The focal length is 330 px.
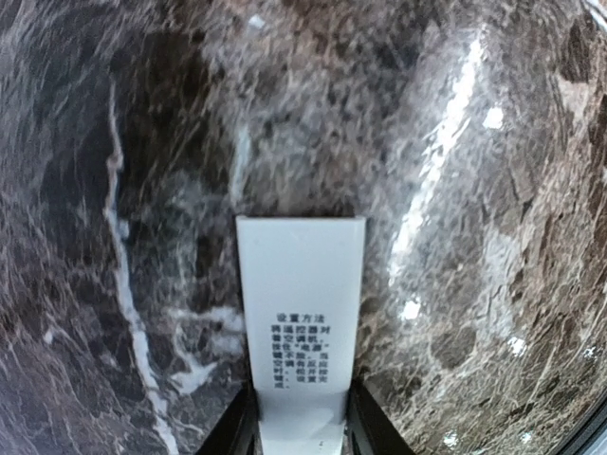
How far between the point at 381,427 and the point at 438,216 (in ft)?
0.175

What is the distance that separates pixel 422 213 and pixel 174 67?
0.223ft

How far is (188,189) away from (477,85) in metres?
0.075

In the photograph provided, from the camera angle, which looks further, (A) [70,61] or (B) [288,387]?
(B) [288,387]

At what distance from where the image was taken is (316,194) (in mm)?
74

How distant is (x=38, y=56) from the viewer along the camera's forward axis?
0.061 meters

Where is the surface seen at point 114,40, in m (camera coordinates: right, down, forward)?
(-0.044, -0.046, 0.062)

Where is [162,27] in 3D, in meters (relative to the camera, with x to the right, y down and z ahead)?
(-0.031, -0.047, 0.062)

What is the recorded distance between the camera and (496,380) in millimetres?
94

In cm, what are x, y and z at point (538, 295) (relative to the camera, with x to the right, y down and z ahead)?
(7.8, 2.1, 8.3)

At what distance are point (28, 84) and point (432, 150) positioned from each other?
110 mm

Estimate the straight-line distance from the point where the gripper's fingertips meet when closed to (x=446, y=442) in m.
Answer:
0.070

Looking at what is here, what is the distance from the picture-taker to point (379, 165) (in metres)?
0.072

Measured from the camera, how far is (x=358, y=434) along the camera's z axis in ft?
0.245

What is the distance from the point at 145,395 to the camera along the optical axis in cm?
9.5

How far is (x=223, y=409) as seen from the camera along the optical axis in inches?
3.77

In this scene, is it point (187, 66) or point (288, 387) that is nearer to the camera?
point (187, 66)

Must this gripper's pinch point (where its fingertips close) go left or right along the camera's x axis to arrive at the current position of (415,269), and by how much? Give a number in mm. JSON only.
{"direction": "right", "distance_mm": 29}

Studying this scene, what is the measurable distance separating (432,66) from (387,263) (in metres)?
0.050

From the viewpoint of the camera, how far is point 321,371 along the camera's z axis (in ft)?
0.276

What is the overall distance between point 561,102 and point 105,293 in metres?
0.142

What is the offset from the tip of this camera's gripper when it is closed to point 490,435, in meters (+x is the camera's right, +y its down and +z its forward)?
(0.084, 0.038, 0.013)

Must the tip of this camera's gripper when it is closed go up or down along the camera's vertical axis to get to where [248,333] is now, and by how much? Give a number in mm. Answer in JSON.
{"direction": "up", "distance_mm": 27}

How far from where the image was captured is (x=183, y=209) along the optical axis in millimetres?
75
